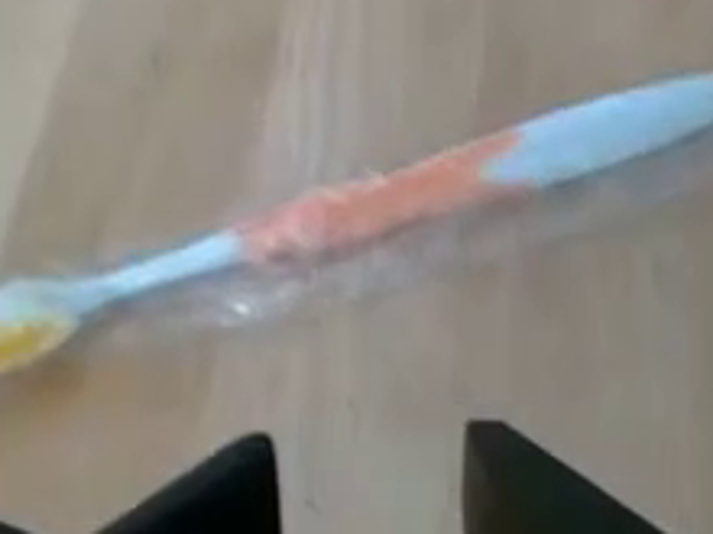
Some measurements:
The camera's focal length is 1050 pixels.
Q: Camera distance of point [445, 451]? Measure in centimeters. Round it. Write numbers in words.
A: twenty centimetres
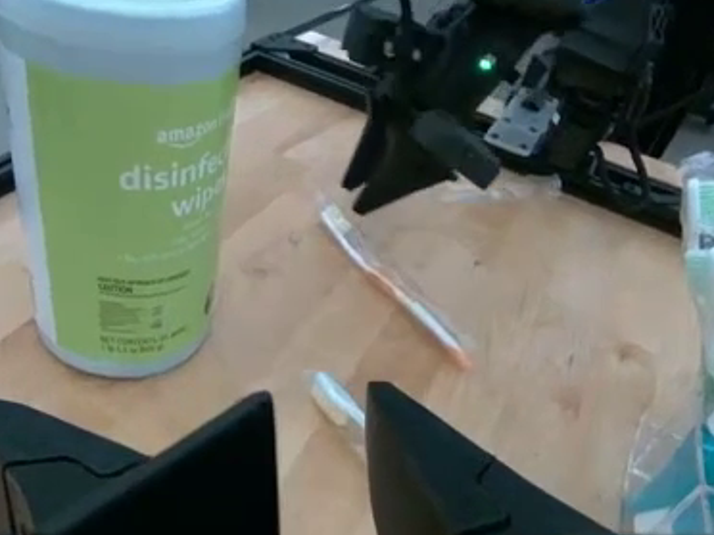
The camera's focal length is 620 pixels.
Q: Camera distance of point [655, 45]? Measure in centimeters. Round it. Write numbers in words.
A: fifty-nine centimetres
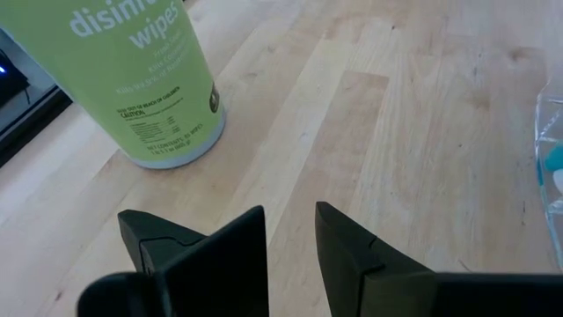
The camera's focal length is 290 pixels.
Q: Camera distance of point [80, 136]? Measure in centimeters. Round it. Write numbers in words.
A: thirty-one centimetres
